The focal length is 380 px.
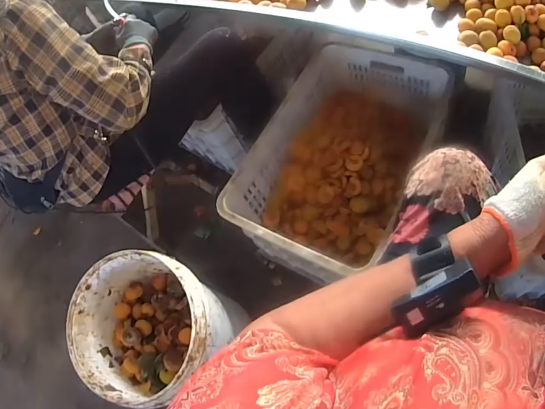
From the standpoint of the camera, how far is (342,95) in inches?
40.15

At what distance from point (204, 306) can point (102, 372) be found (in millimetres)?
291

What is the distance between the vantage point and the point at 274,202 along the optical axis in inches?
36.60

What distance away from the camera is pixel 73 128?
2.070ft

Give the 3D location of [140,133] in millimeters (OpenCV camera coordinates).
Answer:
(-266, -139, 723)

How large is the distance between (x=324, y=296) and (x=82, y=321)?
61.2 centimetres

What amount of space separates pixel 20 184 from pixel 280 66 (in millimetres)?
757

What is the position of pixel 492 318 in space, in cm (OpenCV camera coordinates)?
(17.4, 9.5, 25.5)

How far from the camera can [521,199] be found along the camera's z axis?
10.16 inches

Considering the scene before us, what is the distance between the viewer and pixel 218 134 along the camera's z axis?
0.986 meters

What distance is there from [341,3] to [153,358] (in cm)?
95.1

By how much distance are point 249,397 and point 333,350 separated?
116 millimetres

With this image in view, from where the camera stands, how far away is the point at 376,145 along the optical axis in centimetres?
96.4

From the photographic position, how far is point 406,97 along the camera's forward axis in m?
0.912

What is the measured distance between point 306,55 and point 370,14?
1.055ft

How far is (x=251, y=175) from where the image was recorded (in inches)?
32.67

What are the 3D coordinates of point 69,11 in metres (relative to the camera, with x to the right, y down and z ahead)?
(-0.931, -0.865, 1.388)

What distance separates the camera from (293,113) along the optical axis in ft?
2.889

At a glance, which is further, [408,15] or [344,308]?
[408,15]
